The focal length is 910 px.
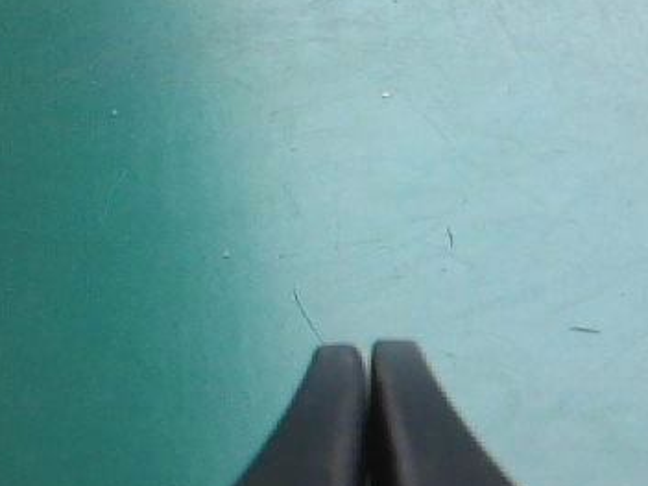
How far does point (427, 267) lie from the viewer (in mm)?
281

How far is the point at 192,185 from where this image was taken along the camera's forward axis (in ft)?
0.960

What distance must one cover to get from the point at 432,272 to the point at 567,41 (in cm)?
11.1

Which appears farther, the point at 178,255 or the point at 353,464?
the point at 178,255

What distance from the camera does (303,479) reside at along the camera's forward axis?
8.5cm

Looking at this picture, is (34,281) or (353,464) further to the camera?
(34,281)

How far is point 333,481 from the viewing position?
8.5cm

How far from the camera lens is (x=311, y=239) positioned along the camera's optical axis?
0.284 m

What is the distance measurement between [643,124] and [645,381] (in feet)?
0.309

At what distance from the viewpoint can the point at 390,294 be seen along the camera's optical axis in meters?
0.276

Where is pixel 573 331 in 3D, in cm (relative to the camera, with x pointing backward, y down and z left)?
(-27.2, 2.6, -7.4)

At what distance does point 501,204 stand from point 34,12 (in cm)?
17.9

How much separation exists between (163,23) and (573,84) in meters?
0.148

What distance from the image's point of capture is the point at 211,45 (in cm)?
32.2

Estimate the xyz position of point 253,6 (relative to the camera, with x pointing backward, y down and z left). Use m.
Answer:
(-0.332, -0.087, 0.026)

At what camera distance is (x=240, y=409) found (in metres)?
0.258
